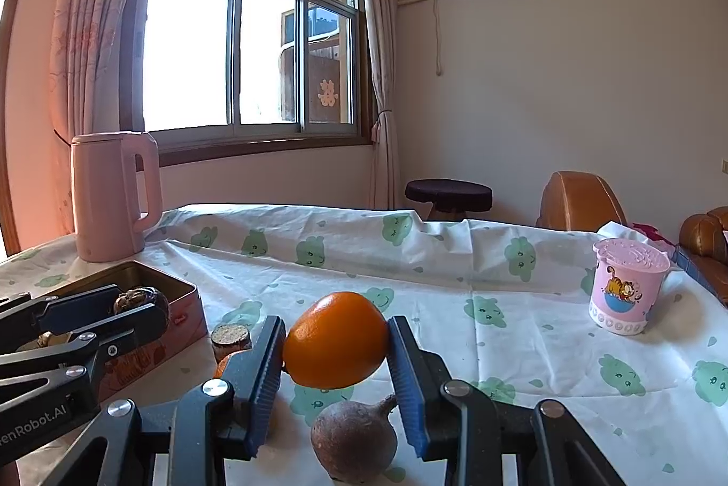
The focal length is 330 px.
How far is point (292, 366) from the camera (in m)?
0.105
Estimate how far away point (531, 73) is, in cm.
182.8
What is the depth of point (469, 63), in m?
2.089
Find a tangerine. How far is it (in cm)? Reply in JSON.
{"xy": [335, 343], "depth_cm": 10.1}
